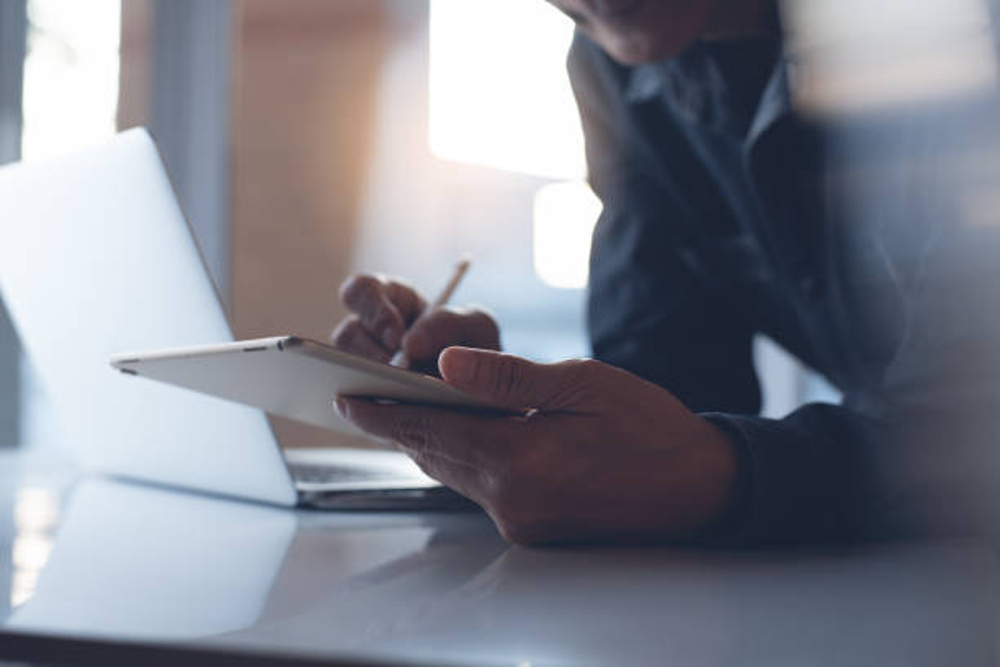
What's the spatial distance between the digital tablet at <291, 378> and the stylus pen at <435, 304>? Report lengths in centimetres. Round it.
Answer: It's about 32cm.
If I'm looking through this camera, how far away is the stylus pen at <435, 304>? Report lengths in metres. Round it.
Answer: 0.93m or so.
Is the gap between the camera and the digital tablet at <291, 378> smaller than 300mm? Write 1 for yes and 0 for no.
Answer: 0
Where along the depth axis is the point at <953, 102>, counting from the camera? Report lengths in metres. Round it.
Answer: Roughly 0.81m.
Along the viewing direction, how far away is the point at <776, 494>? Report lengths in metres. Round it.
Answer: About 0.67m.
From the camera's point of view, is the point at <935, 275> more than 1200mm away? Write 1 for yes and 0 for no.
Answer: 0
